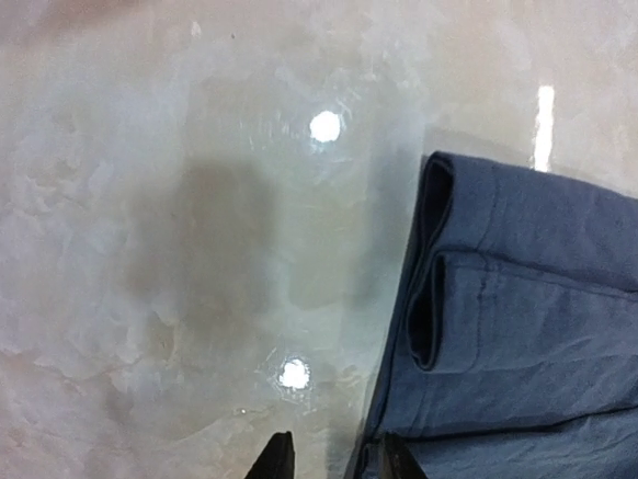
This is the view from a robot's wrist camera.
**How much left-right adjustment before the fingers are lined up with the cloth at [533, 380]?**
10.0 cm to the right

**Robot, how far forward along the gripper's pointing direction is the cloth from your fingertips?**
6.1 cm

